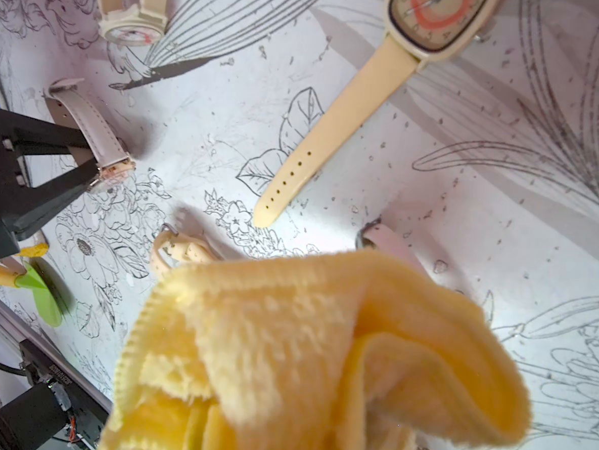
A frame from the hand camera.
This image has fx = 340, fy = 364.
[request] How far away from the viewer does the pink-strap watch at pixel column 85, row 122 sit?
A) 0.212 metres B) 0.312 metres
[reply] A) 0.212 metres
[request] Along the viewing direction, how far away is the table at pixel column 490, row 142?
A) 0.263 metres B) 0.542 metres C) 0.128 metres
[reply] C) 0.128 metres
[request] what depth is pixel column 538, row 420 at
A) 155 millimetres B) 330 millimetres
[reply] A) 155 millimetres
